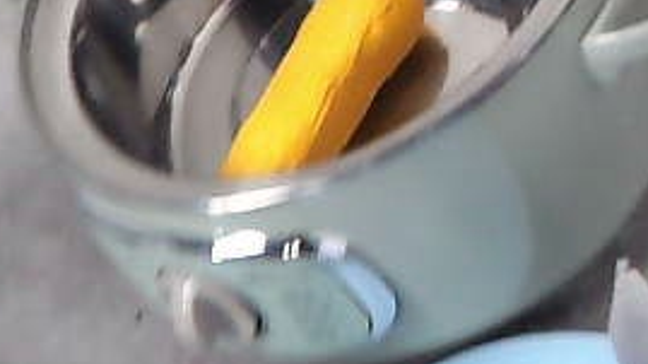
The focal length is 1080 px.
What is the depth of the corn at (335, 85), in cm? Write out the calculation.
Physical size ~ 3.8 cm
Opposite edges: (287, 53), (367, 107)
Size in pixels = sqrt((367 - 287)**2 + (107 - 53)**2) = 97 px
Distance from the camera = focal length * physical size / size in pixels = 1080 * 3.8 / 97 = 42.3 cm
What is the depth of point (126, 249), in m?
0.387
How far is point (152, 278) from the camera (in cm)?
38.7
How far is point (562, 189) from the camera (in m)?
0.359
